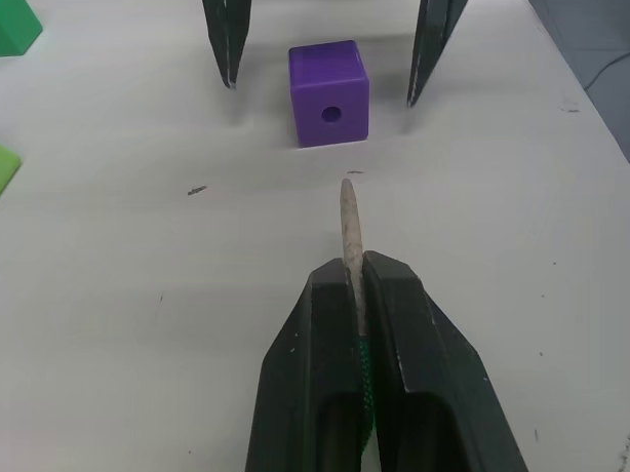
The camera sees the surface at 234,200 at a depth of 155 millimetres.
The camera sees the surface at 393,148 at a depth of 164 millimetres.
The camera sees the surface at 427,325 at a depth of 67 millimetres.
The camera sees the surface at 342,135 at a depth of 164 millimetres.
